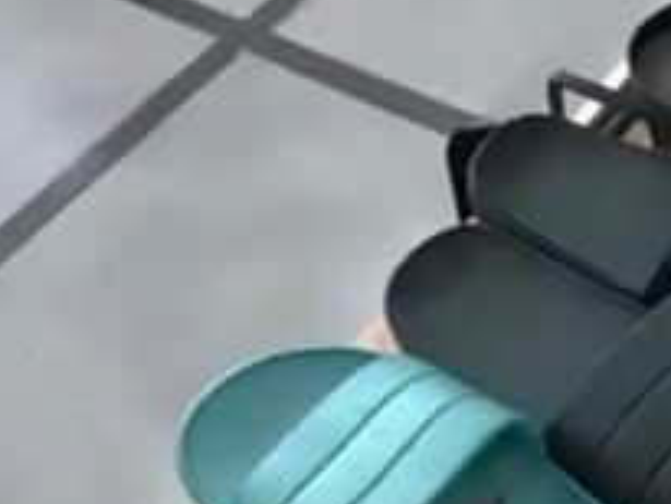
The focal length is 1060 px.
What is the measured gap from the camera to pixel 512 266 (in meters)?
0.480

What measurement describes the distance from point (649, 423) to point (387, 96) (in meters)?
1.822

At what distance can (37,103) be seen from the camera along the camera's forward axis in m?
2.394

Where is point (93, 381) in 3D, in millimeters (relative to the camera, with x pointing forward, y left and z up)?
(1870, 377, -215)

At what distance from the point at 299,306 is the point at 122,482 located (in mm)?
395

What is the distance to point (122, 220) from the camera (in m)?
2.105

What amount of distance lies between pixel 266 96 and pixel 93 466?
84.3 centimetres

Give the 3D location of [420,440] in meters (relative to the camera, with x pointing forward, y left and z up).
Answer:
(0.410, -0.032, -0.072)

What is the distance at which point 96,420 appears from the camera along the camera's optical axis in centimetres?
181.5

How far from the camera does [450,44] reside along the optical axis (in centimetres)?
224.0

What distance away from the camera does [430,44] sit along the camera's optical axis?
2.253m

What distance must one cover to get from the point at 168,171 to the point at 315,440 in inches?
69.32

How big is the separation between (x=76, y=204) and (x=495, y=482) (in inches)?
72.59

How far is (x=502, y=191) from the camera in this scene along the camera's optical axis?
1.669 feet

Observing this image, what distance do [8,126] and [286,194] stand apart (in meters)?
0.636

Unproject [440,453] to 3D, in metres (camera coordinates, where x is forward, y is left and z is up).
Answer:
(0.400, -0.039, -0.076)

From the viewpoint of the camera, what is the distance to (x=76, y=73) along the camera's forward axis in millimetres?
2426

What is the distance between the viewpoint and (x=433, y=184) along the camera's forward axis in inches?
78.08
